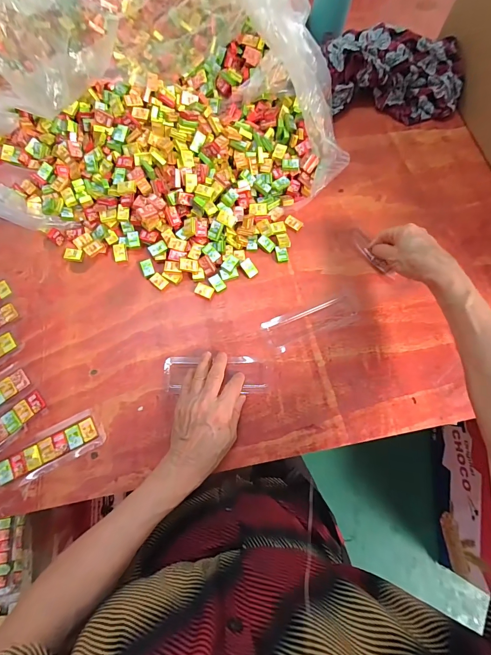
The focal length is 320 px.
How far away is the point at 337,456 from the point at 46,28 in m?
1.221

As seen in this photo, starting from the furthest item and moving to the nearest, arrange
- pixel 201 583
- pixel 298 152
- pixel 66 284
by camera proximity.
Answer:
pixel 298 152
pixel 66 284
pixel 201 583

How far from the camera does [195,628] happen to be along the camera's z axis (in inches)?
9.64

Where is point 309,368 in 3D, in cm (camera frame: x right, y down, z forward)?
(8.3, 5.3, 42.9)

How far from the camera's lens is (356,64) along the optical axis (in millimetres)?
519

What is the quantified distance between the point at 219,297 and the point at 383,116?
0.446 m

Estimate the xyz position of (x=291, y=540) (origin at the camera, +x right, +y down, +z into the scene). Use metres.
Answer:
(0.052, 0.248, 0.385)

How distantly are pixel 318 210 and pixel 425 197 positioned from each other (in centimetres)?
17.3

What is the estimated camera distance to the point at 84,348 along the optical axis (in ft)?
1.385

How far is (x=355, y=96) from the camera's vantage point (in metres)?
0.568

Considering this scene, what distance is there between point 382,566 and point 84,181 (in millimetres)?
1198

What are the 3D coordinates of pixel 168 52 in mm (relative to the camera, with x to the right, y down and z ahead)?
(-125, -443, 497)

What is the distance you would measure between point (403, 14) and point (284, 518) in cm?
96.9

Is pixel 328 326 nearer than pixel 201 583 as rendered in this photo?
No

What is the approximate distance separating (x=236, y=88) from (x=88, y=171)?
0.266 meters

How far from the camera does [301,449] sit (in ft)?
1.308

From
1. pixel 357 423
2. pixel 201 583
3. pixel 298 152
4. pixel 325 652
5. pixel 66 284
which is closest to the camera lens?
pixel 325 652

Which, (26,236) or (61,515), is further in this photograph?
(61,515)

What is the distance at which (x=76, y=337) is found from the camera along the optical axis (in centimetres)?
42.6

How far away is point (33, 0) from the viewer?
0.390 metres

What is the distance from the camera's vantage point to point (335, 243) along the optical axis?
48.5 centimetres

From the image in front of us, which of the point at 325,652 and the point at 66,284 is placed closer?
the point at 325,652

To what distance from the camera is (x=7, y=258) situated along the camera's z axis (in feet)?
1.488
